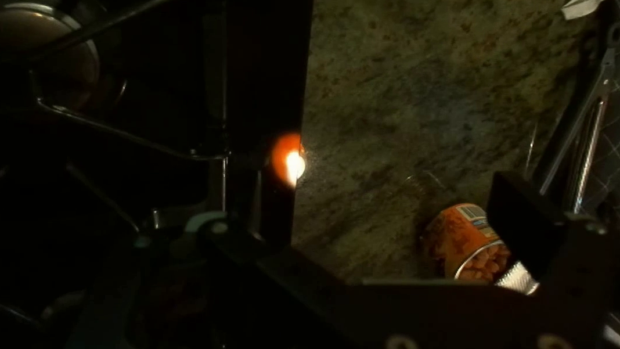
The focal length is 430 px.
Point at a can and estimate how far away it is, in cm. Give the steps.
Location: (460, 235)
Edge pixels: (440, 212), (475, 257)
Span in the image = √((475 − 440)² + (257 − 212)²) = 57 px
Real span ≈ 5.8 cm
Distance = focal length × real span ÷ span in the image = 430 × 5.8 ÷ 57 = 43.8 cm
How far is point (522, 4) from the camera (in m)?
0.36
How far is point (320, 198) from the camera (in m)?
0.39
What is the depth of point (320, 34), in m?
0.32
